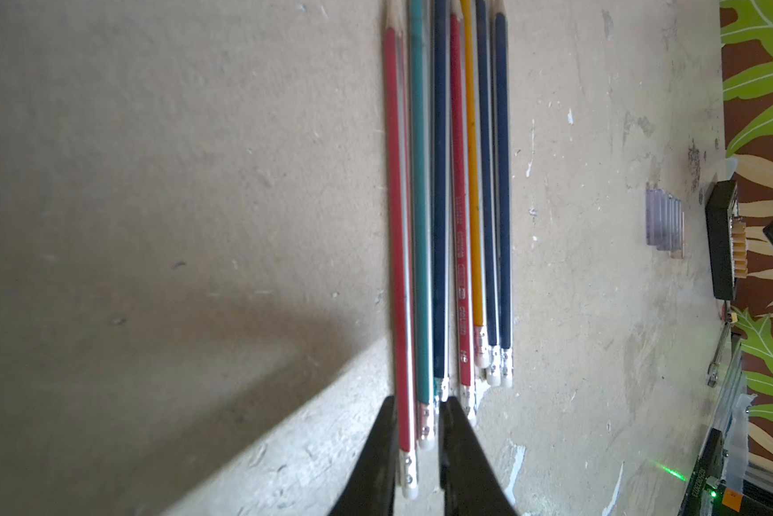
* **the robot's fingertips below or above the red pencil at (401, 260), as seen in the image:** Below.
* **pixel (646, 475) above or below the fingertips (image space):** Below.
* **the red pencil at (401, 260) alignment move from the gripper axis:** 0.01 m left, then 0.03 m up.
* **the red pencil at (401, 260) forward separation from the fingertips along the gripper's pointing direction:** 0.04 m.
